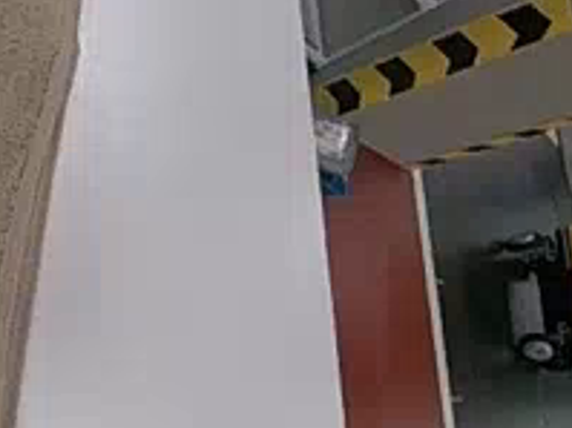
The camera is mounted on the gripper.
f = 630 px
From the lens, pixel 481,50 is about 201.1cm away.
